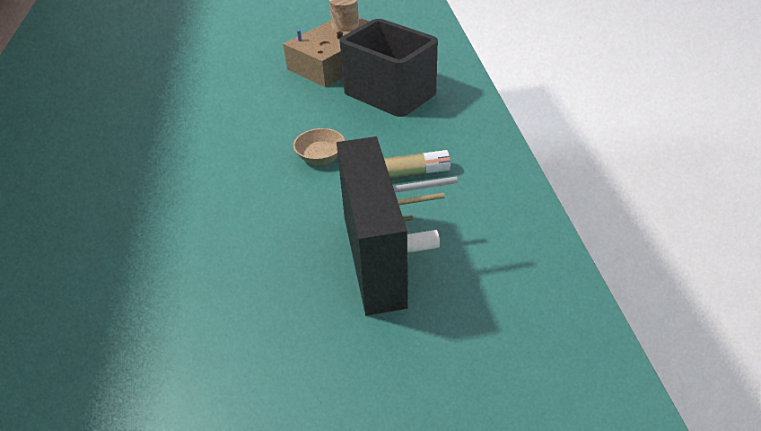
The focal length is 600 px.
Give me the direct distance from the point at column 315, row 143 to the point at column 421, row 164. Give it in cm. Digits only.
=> 12.8
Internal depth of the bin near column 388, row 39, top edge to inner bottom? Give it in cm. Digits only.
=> 6.2
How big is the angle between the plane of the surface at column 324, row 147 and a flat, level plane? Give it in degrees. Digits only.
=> 0
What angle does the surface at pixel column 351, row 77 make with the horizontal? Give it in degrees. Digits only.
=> 90
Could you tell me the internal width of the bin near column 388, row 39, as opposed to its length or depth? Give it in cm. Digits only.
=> 6.0
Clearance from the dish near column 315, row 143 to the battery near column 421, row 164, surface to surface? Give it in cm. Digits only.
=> 4.4
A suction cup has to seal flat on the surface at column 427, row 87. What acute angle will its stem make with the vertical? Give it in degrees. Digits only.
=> 90
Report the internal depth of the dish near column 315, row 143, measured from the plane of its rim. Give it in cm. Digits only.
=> 1.2
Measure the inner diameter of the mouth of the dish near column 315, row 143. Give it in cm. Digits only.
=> 5.1
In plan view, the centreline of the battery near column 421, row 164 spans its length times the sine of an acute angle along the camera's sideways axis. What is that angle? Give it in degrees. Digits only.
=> 83
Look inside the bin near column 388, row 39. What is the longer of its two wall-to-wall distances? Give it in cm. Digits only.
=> 8.3
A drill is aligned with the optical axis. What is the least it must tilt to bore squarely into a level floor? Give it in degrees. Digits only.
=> 47
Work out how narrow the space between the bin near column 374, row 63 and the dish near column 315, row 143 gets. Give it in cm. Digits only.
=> 8.0
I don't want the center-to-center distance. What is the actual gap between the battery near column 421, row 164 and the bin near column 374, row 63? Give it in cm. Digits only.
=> 9.4
